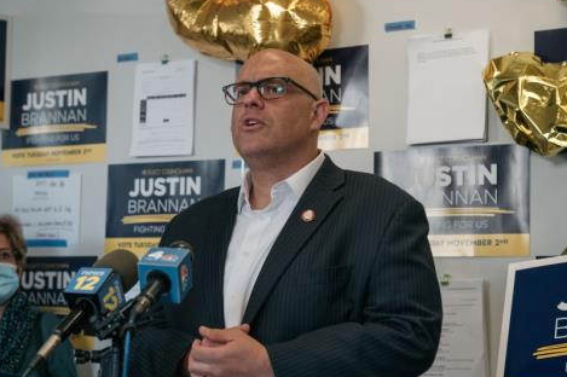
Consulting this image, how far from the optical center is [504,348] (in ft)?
6.00

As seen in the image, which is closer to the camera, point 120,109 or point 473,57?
point 473,57

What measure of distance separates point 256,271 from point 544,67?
939mm

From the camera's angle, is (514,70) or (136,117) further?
(136,117)

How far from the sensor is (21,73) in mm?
3155

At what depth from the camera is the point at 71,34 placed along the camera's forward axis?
3.07 meters

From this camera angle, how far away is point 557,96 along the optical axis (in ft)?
7.11

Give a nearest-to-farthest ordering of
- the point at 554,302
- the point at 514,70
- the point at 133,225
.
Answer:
the point at 554,302, the point at 514,70, the point at 133,225

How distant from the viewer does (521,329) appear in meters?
1.82

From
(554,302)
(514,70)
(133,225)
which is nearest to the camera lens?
(554,302)

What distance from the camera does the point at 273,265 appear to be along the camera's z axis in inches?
69.8

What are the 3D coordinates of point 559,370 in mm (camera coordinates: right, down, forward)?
(540, 357, 1734)

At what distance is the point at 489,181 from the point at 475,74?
0.29m

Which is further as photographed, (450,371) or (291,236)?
(450,371)

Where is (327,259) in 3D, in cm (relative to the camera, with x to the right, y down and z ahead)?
(9, 14, 176)

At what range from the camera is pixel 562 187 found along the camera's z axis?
7.49ft

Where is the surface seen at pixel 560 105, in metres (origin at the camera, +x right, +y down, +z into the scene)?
(0.68, -0.20, 2.16)

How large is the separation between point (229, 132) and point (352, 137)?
0.42m

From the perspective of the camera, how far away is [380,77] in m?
2.54

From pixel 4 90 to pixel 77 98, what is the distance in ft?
0.95

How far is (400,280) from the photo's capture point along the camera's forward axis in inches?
67.3

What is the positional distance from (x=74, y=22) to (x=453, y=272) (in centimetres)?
161

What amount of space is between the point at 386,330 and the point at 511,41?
1.06 m
